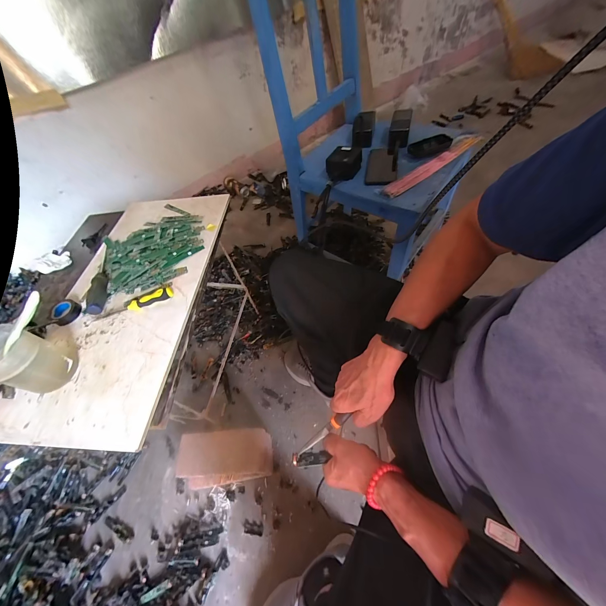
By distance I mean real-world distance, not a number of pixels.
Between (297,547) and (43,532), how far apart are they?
0.638 meters

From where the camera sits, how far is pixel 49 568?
23.74 inches

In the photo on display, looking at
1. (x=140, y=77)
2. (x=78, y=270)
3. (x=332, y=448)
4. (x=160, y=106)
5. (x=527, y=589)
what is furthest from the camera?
(x=160, y=106)

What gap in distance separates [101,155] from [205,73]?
516 mm

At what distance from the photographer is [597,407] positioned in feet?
0.617

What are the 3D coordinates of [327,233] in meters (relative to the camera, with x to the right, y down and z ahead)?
(0.097, -0.278, 1.039)

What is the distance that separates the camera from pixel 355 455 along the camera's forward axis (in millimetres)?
334

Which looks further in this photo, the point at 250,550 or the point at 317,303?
the point at 250,550

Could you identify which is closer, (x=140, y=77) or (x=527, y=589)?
(x=527, y=589)

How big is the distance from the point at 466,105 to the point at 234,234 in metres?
1.229

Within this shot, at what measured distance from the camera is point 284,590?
541 mm

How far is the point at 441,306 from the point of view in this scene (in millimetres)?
327

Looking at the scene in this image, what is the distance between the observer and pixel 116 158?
1059 mm

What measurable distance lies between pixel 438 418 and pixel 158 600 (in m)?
0.754

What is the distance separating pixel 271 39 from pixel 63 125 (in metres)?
0.857

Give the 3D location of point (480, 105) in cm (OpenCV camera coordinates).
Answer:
(78.2, -87.3, 115.0)

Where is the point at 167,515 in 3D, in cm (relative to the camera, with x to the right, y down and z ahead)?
(-34.9, 54.7, 67.3)

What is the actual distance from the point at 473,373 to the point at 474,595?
185 mm

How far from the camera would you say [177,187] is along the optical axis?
1254mm

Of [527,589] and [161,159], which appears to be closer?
[527,589]

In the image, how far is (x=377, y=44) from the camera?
958 mm

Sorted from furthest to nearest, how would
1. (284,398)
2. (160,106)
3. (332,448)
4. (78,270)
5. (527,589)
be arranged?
(160,106) → (284,398) → (78,270) → (332,448) → (527,589)

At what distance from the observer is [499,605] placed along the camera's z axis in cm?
21.1
